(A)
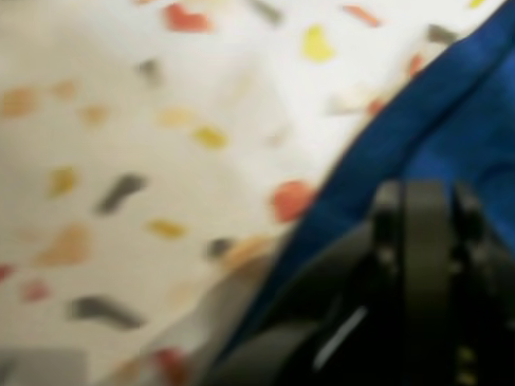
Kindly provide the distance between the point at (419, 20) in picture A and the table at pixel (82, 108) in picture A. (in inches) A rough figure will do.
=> 4 inches
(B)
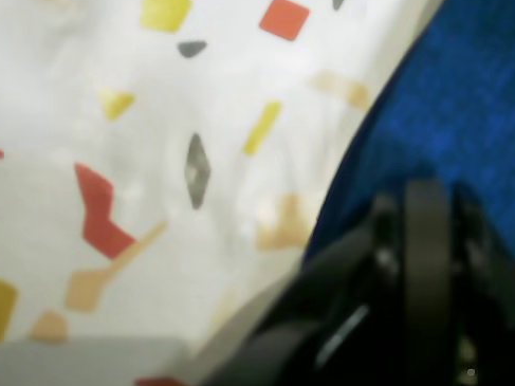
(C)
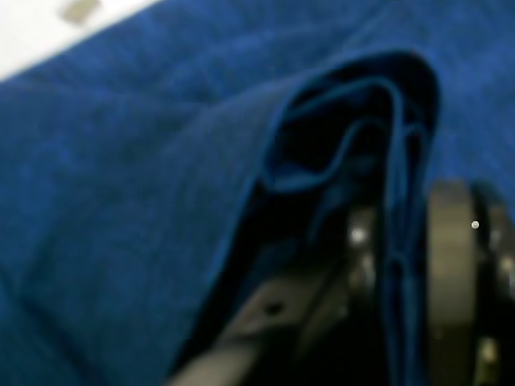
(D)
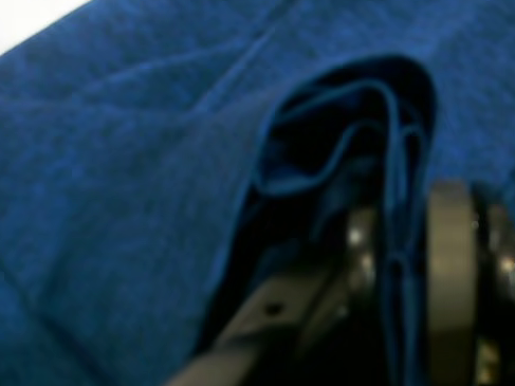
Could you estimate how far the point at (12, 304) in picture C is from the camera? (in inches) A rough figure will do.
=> 5 inches
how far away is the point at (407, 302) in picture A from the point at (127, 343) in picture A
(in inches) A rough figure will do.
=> 4 inches
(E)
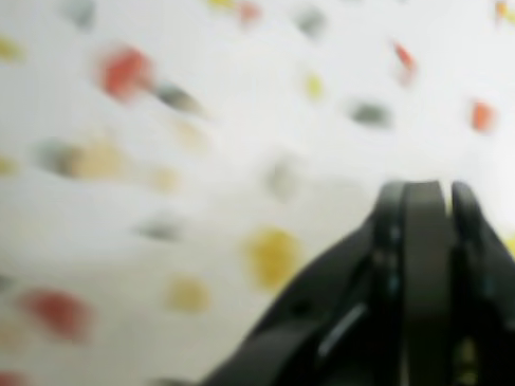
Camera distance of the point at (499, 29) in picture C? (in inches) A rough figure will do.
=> 6 inches
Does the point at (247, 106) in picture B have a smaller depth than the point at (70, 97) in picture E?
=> yep
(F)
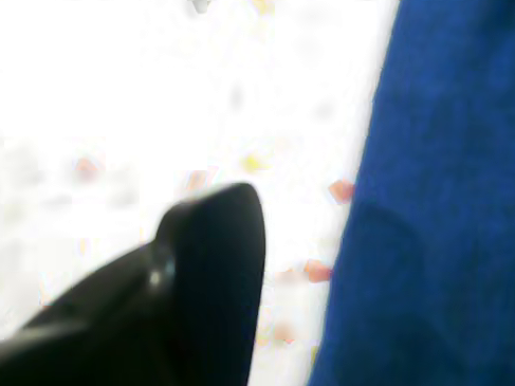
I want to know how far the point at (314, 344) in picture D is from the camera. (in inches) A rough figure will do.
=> 3 inches
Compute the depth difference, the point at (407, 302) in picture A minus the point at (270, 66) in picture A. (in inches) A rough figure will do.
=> -4 inches
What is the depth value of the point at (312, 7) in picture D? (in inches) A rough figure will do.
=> 6 inches
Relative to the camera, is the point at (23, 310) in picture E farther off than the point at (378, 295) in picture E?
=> yep
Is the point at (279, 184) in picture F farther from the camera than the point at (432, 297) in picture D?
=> yep
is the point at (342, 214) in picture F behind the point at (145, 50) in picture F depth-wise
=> nope
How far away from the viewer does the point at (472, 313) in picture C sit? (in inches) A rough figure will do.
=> 4 inches
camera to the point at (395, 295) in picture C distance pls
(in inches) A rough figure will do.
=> 4 inches
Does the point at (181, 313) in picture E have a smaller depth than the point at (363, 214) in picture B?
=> nope
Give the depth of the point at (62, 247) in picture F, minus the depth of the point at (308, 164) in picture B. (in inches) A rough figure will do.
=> 6 inches
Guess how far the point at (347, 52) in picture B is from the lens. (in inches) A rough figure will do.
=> 5 inches
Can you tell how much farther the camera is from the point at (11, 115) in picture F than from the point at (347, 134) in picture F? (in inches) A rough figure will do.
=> 4 inches
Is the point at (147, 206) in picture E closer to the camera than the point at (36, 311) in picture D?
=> nope
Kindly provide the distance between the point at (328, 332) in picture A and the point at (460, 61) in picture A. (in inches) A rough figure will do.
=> 5 inches
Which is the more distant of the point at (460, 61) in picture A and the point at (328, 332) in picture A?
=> the point at (460, 61) in picture A
